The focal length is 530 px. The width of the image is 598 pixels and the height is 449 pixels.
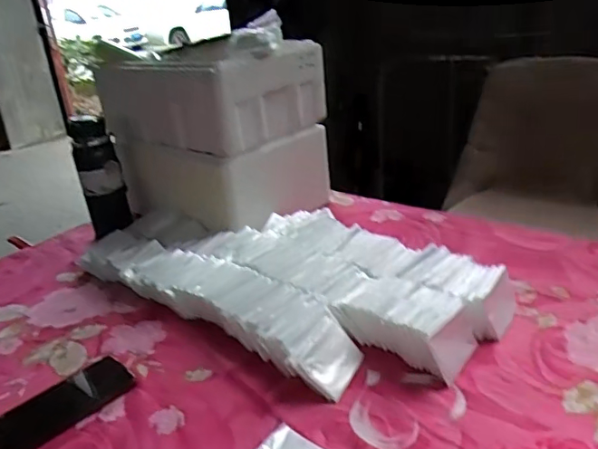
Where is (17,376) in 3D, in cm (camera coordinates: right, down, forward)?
(-37.1, 20.0, 69.8)

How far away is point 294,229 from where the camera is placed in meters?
0.89

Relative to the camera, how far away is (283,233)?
88.3cm

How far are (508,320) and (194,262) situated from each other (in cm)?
45.9

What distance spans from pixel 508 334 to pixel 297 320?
265 millimetres

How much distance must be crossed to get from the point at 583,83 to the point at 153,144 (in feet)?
3.62

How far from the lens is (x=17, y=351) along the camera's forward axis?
0.74m

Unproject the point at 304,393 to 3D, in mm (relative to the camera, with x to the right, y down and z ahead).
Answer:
(7, 197, 618)

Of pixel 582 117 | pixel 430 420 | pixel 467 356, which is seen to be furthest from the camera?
pixel 582 117

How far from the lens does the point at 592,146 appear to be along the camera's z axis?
1408 mm

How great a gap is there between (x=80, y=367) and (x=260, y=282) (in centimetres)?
26.5

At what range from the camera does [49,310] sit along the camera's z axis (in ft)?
2.72

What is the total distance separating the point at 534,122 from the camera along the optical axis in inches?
58.00

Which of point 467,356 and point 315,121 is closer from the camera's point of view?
point 467,356

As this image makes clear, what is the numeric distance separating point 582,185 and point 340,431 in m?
1.18

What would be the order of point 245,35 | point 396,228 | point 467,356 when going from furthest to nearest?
point 396,228 → point 245,35 → point 467,356

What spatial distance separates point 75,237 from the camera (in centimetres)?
108.4

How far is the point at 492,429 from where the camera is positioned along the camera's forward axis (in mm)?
538

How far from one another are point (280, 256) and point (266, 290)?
8.6cm

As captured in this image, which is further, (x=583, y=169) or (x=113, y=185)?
(x=583, y=169)

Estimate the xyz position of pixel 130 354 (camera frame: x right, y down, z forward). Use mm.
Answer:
(-227, 175, 712)

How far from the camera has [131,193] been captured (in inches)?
41.45

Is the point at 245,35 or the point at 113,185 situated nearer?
the point at 245,35
